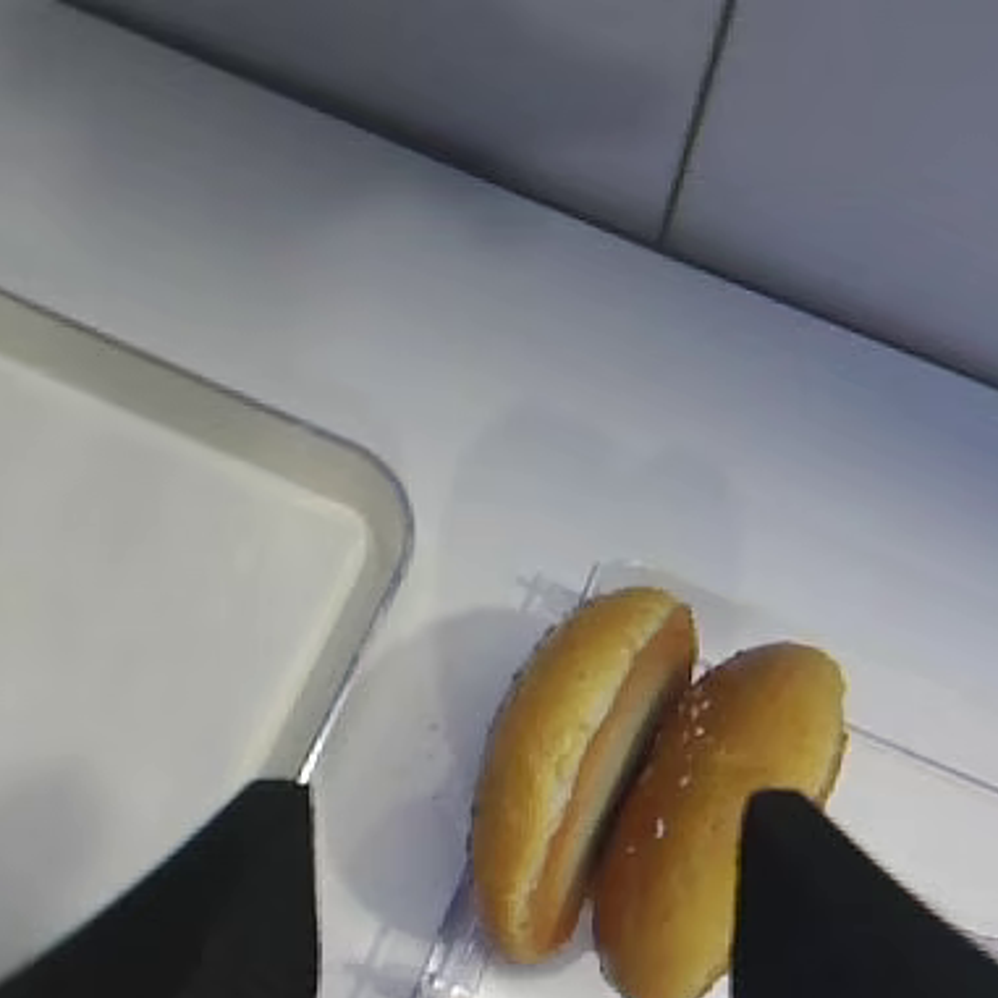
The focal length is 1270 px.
**Question:** Give me the side offset to the tray at pixel (x=375, y=512), measured from the fingertips. Roughly is fine.
**Answer:** Compared with the fingertips, the tray at pixel (x=375, y=512) sits off to the side by 5 centimeters to the left.

**Question:** Would the tray at pixel (x=375, y=512) remain out ahead of the end effector after it moves 50 centimeters forward? Write 1 for yes and 0 for no.
**Answer:** 0

